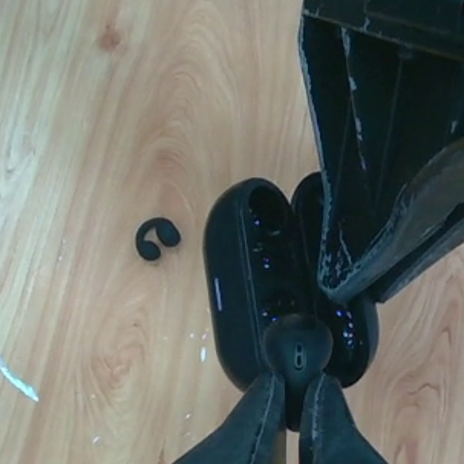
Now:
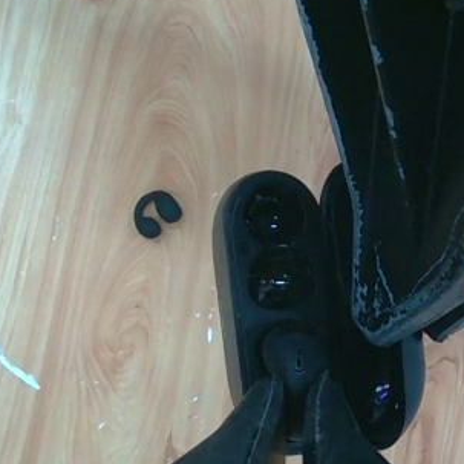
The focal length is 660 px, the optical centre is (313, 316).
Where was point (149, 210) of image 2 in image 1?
[150, 235]
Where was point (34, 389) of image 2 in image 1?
[33, 401]
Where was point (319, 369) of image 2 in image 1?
moved
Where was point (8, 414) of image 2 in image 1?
[6, 424]
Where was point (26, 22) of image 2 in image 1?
[46, 66]
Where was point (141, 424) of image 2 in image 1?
[135, 439]
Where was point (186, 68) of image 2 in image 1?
[187, 111]
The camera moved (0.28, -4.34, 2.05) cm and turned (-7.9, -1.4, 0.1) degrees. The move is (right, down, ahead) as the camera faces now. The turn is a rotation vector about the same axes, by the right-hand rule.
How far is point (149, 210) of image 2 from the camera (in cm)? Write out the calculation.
In image 1: (150, 235)
Lens distortion: small
Without the rotation = (150, 235) rotated by (7.9, 1.4, -0.1) degrees = (163, 141)
Shift in y = 141 - 210 = -69 px
Pixels from centre = 141 - 316 = -175 px
Depth = (focal length · move down - pixels from centre · move ahead) / shift = (660 · (-4.34) - (-175) · 2.05) / (-69) = (-2864.4 - (-358.75)) / (-69) = -2505.65 / (-69) = 36.3 cm
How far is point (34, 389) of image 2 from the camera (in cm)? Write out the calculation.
In image 1: (33, 401)
Lens distortion: small
Without the rotation = (33, 401) rotated by (7.9, 1.4, -0.1) degrees = (54, 310)
Shift in y = 310 - 389 = -79 px
Pixels from centre = 310 - 316 = -6 px
Depth = (focal length · move down - pixels from centre · move ahead) / shift = (660 · (-4.34) - (-6) · 2.05) / (-79) = (-2864.4 - (-12.3)) / (-79) = -2852.1 / (-79) = 36.1 cm
